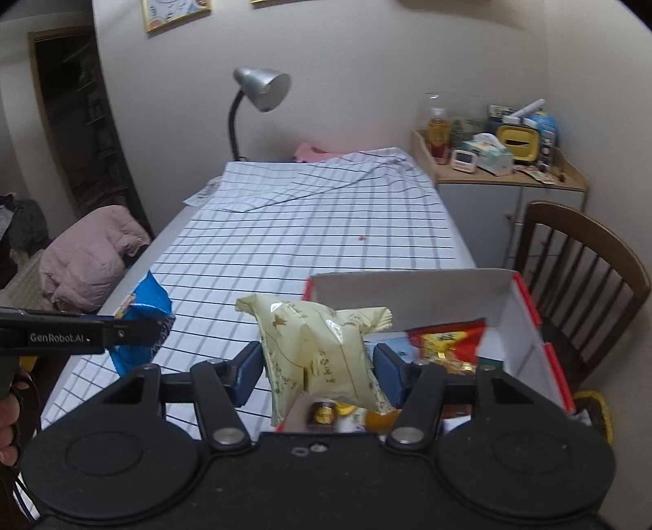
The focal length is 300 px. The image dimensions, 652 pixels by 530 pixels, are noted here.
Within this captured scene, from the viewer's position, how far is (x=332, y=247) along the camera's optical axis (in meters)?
0.626

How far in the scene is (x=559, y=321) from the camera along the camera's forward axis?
2.447 feet

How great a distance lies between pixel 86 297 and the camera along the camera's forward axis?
2.922 ft

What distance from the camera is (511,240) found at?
0.881 meters

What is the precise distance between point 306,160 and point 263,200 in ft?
1.005

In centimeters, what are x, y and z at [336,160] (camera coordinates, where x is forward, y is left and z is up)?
(97.2, -5.4, 39.8)

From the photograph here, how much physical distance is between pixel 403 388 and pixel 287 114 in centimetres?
114.6

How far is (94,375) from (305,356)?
20.19 inches

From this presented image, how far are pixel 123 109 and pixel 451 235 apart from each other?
4.589 ft

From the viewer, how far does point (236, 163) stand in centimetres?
97.7

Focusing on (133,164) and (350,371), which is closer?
(350,371)

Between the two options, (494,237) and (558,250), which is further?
(494,237)

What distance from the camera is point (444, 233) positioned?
61.6cm

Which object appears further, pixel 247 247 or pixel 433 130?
pixel 433 130

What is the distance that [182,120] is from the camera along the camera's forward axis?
1037mm

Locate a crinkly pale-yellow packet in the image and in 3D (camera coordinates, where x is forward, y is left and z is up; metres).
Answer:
(322, 355), at (0.121, -0.001, -0.032)

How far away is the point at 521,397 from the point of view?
0.222ft

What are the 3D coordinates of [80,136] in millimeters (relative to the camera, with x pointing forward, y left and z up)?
(2280, 2667, 1562)
